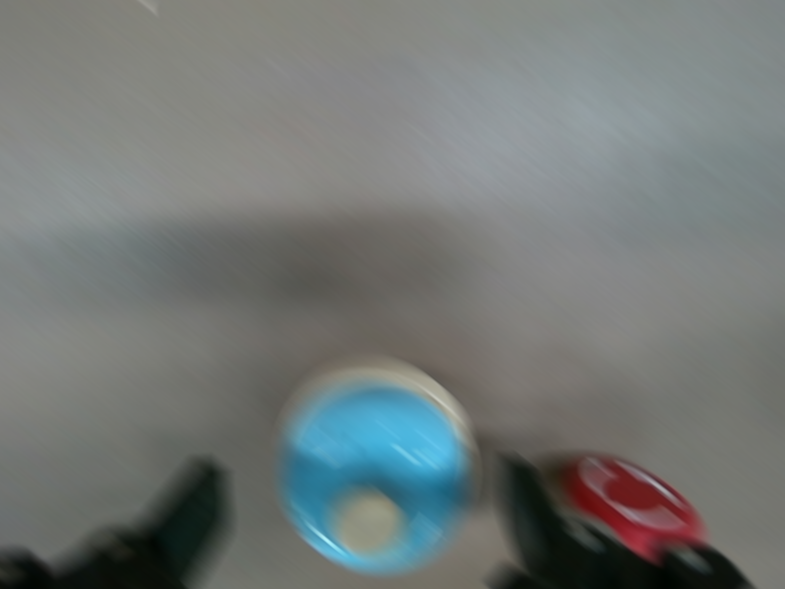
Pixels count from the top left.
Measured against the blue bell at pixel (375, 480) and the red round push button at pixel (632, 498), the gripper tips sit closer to the blue bell.
